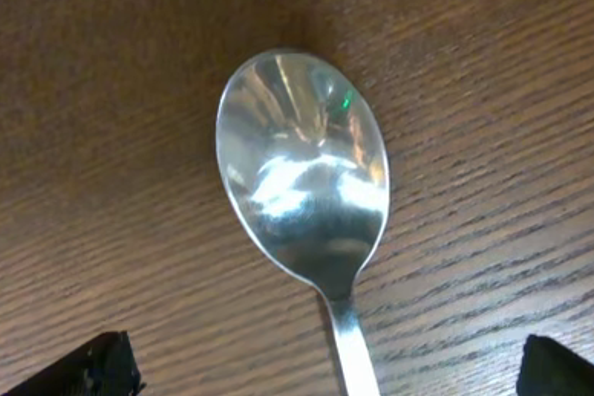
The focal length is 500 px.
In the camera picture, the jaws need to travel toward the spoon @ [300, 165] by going up.
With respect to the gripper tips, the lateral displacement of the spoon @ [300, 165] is 0.006 meters to the left.
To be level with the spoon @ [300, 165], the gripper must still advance 0.050 meters.
